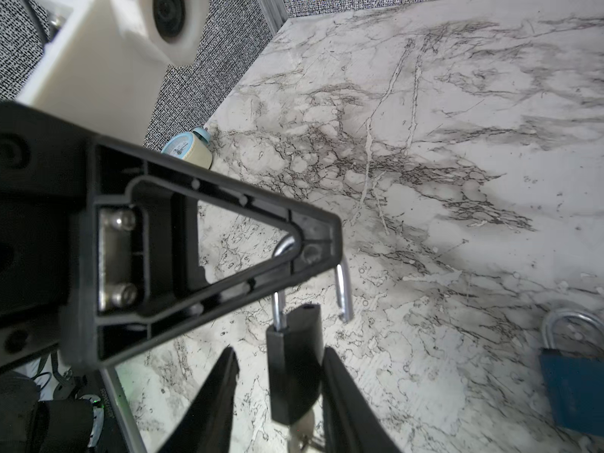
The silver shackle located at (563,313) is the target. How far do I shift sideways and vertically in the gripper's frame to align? Right: 20.9 cm, then down: 5.4 cm
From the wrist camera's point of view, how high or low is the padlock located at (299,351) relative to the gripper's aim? Up: 1.3 cm
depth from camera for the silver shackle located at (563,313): 18.4 cm
